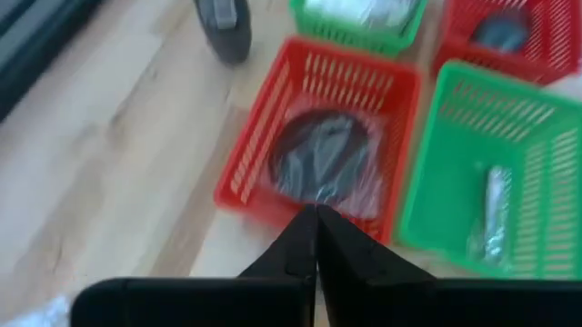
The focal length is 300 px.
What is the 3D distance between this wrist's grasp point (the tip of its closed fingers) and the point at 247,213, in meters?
0.09

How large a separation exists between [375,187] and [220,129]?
0.15 metres

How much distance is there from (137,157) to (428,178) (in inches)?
10.17

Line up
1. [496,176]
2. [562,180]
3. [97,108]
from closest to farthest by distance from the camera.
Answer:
[562,180]
[496,176]
[97,108]

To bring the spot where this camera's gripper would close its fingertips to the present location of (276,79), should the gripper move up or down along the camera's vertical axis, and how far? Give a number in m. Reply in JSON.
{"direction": "up", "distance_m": 0.089}

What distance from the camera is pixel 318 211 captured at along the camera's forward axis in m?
0.10

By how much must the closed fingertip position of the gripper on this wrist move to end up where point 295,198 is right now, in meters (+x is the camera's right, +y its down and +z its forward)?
(-0.009, 0.004, 0.103)

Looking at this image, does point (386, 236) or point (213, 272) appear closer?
point (386, 236)

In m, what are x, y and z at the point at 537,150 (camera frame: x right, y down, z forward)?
(0.208, -0.014, 0.248)

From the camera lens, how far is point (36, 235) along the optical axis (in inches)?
9.30

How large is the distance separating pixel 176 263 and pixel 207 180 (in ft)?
0.23

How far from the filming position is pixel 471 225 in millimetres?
239

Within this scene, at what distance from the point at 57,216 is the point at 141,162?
0.08m

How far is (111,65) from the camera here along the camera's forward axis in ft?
0.99

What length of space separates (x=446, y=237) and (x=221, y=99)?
23.5cm

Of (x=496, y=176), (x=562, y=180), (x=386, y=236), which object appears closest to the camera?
(x=386, y=236)

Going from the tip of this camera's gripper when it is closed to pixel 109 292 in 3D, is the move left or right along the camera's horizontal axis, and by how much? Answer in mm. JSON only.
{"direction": "left", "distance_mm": 32}

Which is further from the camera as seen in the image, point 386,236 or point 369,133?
point 369,133

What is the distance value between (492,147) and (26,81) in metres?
0.45

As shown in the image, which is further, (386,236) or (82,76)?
(82,76)

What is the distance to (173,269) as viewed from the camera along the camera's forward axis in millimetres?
227

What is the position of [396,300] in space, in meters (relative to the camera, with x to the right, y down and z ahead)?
(0.016, 0.021, 0.045)

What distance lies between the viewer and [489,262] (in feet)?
0.73

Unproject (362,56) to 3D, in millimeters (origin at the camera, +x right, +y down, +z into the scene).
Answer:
(56, -88, 237)

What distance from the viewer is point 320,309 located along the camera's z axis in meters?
0.21

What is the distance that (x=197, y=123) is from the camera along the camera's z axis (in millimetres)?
277

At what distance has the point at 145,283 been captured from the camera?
3.4cm
